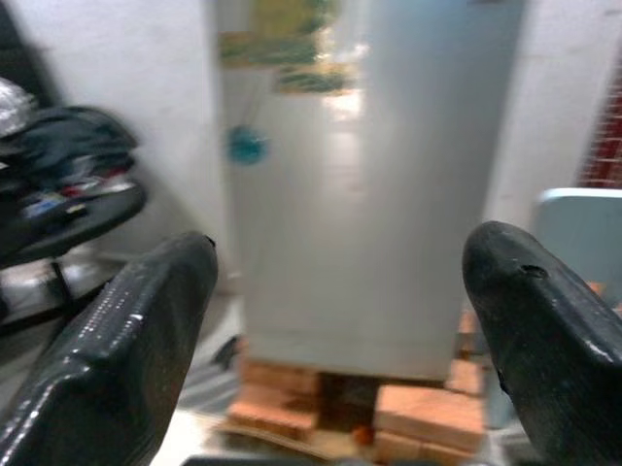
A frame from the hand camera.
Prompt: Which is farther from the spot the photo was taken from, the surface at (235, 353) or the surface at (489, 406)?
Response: The surface at (235, 353).

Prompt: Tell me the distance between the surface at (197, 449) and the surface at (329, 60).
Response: 85.3 cm.

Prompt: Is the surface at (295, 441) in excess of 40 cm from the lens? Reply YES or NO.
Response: YES.

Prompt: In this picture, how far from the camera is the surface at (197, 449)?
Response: 88.7 cm.

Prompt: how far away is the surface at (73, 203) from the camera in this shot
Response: 95.9 cm.

